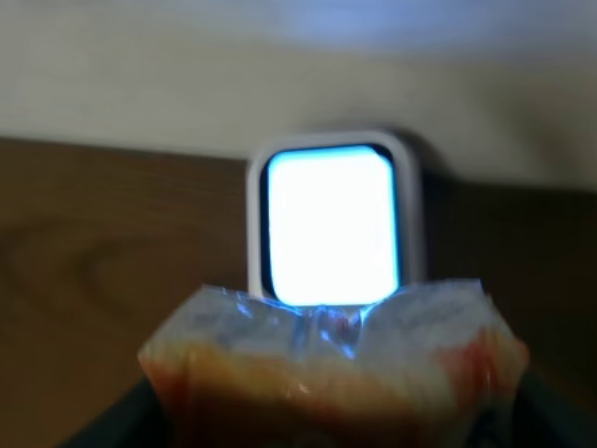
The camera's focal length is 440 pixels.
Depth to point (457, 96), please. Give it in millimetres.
About 233 millimetres
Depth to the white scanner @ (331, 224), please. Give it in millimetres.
About 215 millimetres
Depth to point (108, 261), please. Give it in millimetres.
About 333 millimetres
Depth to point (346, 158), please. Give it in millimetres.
About 226 millimetres
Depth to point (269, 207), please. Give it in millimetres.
About 225 millimetres
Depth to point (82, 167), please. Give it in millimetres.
About 378 millimetres
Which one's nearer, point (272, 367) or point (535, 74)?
Point (272, 367)
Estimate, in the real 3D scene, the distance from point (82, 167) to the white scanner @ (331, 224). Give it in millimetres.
About 261 millimetres
